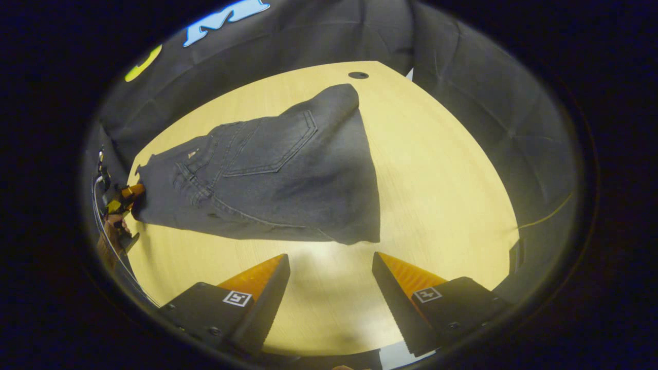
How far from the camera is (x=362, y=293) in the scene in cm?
15.7

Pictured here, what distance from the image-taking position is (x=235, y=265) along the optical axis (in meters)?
0.18

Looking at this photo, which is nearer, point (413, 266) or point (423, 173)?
point (413, 266)

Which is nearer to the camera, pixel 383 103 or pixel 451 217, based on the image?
pixel 451 217

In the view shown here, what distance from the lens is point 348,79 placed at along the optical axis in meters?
0.34

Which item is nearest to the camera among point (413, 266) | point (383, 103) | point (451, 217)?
point (413, 266)

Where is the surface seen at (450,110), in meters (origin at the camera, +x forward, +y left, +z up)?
(0.388, -0.408, 0.302)

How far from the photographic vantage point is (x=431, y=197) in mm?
199

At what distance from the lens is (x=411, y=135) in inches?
9.64

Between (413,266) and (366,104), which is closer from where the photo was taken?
(413,266)

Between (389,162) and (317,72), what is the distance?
394 mm

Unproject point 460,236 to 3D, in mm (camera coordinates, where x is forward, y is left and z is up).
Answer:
(170, -184, -76)

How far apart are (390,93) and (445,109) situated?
14.2 cm

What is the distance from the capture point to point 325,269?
174mm

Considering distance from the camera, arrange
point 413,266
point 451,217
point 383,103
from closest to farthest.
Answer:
point 413,266
point 451,217
point 383,103

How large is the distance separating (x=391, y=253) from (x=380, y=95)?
13.73 inches

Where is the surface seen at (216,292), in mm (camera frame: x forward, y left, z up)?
(56, 63, -65)

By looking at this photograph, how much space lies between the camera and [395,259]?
0.403 feet

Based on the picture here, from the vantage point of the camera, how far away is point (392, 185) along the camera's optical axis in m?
0.21

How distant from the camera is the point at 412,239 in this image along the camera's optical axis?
0.587ft

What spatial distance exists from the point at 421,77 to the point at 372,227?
660mm

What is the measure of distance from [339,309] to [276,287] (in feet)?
0.37

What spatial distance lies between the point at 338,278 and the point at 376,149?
0.21m
